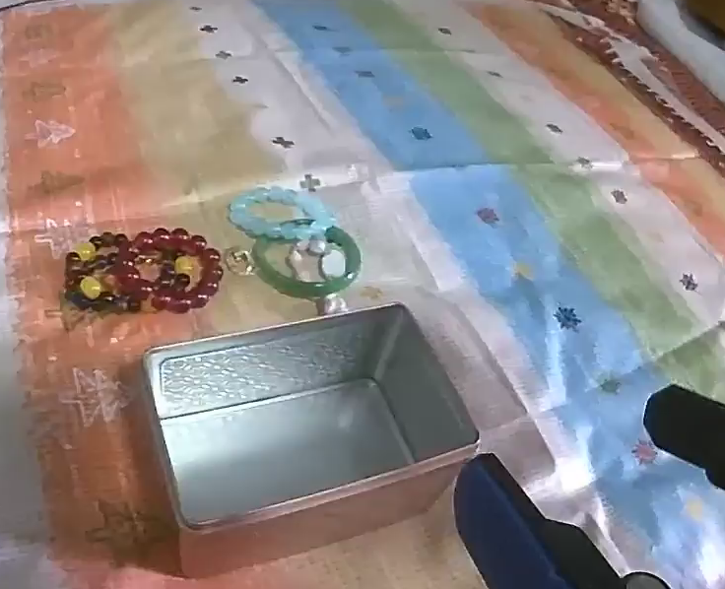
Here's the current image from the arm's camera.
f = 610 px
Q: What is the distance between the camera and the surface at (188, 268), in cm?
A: 39.3 cm
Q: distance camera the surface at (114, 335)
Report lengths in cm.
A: 34.1 cm
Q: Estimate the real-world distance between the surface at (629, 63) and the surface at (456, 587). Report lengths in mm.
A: 923 mm
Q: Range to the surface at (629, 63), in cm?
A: 91.4 cm
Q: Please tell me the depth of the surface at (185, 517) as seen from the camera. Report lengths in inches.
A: 8.6 in
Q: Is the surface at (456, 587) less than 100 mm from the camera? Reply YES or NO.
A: NO
